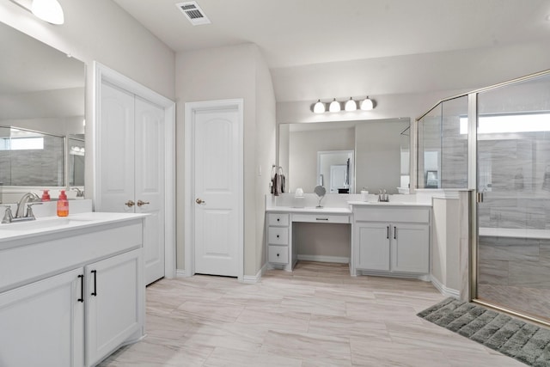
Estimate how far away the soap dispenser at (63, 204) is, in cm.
181.0
